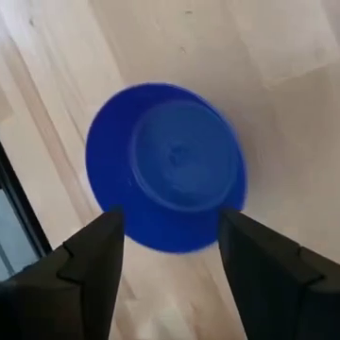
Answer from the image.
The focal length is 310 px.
[request] Figure out the distance from the fingertips to the blue bowl seen at (165, 164). (Unit: mm) Reply in plain English.
[reply] Approximately 137 millimetres.
